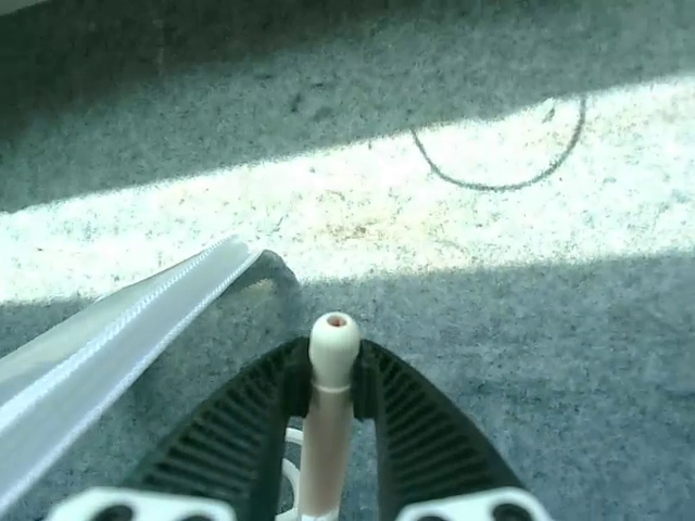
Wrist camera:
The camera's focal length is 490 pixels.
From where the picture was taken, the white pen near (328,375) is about 12.1 centimetres away.
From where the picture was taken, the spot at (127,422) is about 30.3 centimetres away.
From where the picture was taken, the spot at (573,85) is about 26.8 centimetres away.
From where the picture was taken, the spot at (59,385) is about 13.1 centimetres away.
